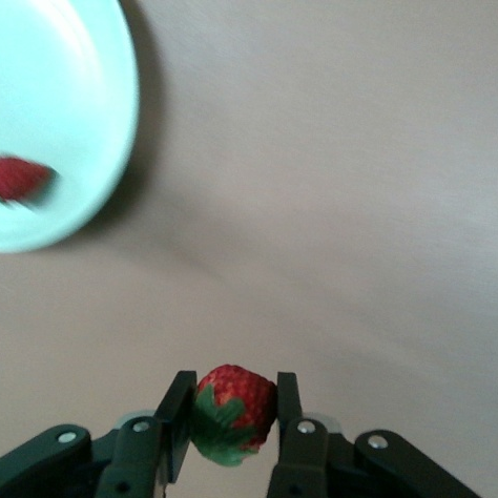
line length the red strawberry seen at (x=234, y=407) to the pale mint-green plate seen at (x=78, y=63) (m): 0.217
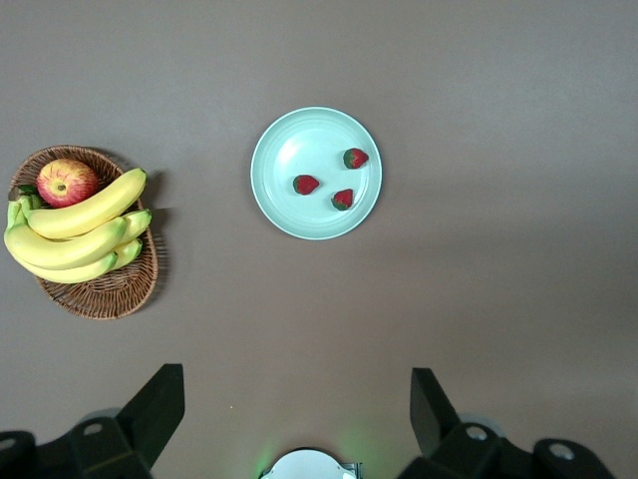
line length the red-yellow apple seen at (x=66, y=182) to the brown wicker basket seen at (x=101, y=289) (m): 0.195
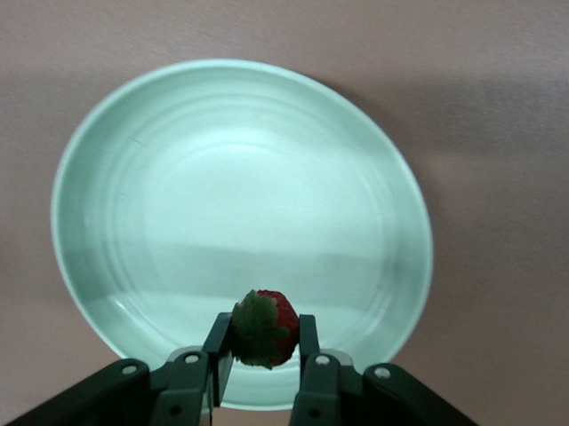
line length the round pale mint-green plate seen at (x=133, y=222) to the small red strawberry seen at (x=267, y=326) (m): 0.108
